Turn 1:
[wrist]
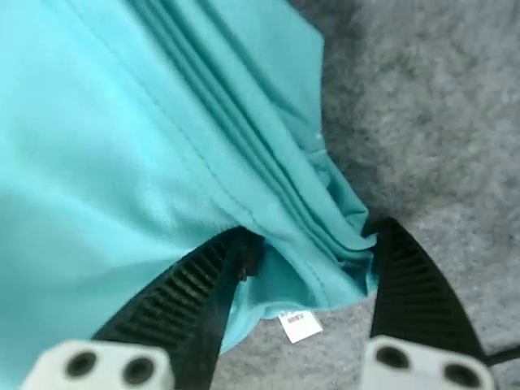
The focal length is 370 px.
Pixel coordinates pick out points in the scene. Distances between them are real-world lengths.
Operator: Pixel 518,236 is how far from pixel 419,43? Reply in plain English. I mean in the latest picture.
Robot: roughly 0.070m
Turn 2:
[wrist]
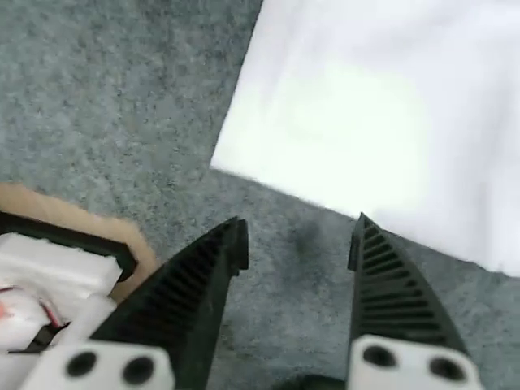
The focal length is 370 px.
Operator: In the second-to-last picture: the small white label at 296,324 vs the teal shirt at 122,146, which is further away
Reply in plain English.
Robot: I think the small white label.
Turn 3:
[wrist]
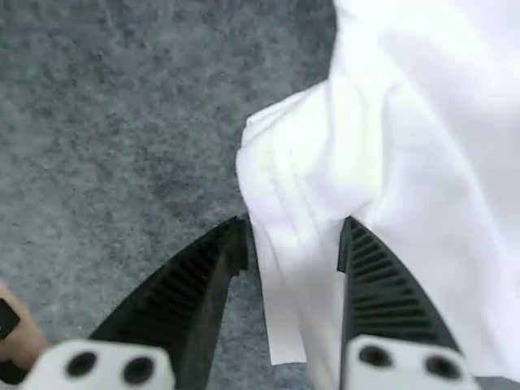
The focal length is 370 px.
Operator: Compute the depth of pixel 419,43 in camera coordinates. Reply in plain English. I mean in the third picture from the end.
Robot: 0.087m or so.
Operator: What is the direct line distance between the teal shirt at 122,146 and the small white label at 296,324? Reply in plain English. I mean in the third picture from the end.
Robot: ~0.091m
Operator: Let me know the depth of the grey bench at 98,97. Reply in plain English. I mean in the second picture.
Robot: It's about 0.132m away.
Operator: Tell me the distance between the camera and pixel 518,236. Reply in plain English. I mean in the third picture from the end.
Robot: Approximately 0.113m.
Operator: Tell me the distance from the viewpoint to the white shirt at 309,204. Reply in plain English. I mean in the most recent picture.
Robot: Looks like 0.115m.
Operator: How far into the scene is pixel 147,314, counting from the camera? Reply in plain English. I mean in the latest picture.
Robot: Estimated at 0.090m.
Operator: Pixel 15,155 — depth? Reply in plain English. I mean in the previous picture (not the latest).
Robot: I'd estimate 0.146m.
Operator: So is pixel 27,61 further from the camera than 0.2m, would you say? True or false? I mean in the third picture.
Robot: False
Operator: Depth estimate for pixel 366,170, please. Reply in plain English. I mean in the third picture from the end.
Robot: It's roughly 0.105m from the lens.
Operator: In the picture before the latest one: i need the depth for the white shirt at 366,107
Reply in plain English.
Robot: Approximately 0.126m.
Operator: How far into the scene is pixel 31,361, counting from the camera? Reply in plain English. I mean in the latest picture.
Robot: About 0.171m.
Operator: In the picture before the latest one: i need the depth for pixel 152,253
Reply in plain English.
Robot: 0.167m or so.
